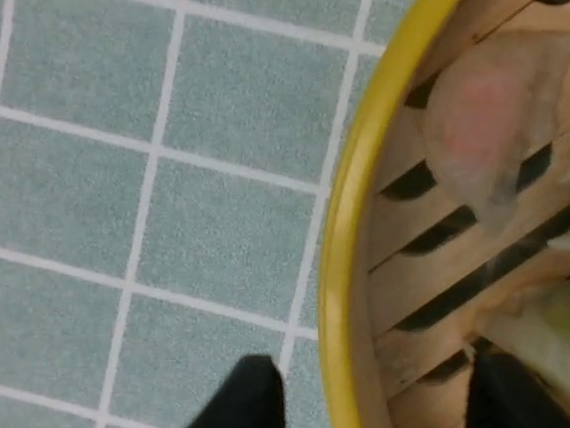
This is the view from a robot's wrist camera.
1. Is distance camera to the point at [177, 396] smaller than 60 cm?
yep
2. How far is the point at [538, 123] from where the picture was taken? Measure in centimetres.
It's roughly 19.0 cm from the lens.
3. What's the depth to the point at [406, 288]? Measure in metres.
Roughly 0.206 m from the viewpoint.
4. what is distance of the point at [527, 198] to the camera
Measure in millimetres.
Maybe 197 mm.
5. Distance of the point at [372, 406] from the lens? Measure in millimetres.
193 mm or so.
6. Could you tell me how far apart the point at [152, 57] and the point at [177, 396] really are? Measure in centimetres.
Around 9.0 cm, point to point.
